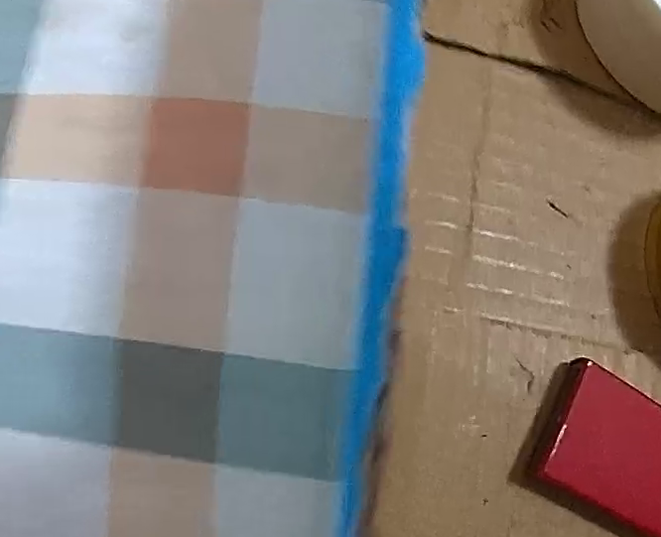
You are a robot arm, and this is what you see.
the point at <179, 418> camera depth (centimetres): 15.4
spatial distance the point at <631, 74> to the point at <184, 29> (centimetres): 13.7
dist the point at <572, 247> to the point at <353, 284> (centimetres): 6.5
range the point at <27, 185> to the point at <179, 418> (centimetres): 8.3
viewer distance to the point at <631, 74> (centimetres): 17.2
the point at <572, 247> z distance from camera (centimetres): 16.9
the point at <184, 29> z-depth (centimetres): 17.7
